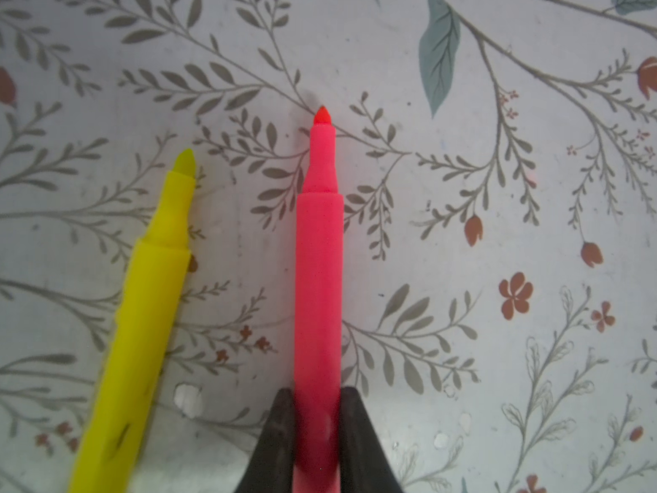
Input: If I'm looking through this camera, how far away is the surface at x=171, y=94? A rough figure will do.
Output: 9cm
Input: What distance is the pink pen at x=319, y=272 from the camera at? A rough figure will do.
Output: 9cm
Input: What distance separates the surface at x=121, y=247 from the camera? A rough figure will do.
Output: 9cm
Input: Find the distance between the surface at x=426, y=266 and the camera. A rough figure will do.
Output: 11cm
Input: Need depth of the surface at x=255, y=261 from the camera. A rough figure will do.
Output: 9cm
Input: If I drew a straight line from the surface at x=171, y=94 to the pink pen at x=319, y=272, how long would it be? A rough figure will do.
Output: 7cm
